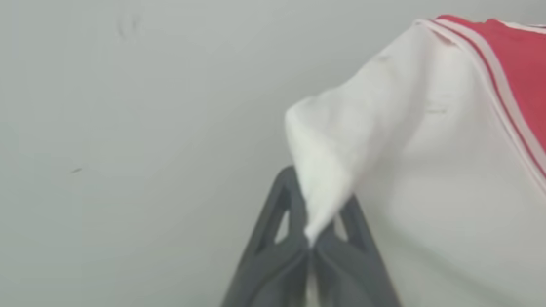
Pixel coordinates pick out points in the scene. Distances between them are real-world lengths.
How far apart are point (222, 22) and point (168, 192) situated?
0.585 feet

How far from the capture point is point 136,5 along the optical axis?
15.86 inches

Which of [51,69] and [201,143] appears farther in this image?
[201,143]

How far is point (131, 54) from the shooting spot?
1.377 ft

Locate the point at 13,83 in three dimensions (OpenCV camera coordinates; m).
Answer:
(-0.211, -0.058, 0.408)

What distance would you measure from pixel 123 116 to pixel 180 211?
0.387 feet

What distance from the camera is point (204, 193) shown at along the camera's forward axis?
502mm

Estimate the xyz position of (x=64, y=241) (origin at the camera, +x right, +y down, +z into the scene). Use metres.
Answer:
(-0.202, 0.085, 0.487)

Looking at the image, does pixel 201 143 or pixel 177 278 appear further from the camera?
pixel 177 278

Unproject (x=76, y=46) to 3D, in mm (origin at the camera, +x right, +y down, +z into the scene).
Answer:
(-161, -88, 406)

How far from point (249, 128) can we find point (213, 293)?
0.213 metres

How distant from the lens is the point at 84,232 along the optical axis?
0.489 meters

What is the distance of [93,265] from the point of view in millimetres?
508

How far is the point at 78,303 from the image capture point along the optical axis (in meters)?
0.526

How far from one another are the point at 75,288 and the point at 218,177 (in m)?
0.188

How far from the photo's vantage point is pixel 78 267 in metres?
0.506

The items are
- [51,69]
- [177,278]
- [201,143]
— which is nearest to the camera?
[51,69]

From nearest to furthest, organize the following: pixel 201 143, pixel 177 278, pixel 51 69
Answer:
1. pixel 51 69
2. pixel 201 143
3. pixel 177 278

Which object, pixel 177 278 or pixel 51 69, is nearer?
pixel 51 69

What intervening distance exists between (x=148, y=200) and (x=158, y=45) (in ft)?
0.517

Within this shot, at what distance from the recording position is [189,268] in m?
0.543

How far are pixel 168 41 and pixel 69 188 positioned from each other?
16.7 cm

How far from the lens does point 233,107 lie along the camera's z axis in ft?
1.532
